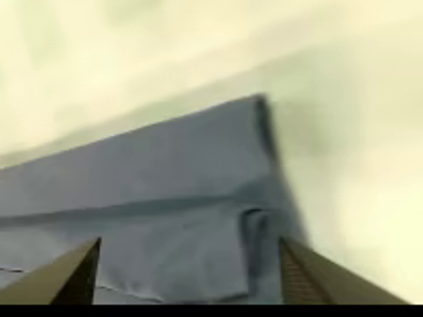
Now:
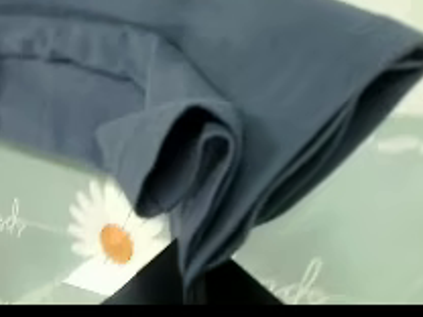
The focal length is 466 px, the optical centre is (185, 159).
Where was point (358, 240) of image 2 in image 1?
out of view
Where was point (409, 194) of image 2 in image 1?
out of view
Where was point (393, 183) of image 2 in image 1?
out of view
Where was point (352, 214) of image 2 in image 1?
out of view
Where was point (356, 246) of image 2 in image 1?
out of view
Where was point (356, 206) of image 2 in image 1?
out of view
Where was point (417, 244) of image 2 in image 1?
out of view
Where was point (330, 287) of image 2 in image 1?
out of view
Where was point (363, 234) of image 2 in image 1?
out of view
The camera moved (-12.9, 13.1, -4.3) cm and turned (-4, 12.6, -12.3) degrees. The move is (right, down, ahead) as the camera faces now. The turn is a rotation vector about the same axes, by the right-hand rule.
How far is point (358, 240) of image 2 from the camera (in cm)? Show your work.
Same point in image 1: out of view, so can't triangulate
Depth by eye ≈ 31.5 cm
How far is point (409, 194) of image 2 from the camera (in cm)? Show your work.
Same point in image 1: out of view, so can't triangulate
Depth by eye ≈ 28.9 cm
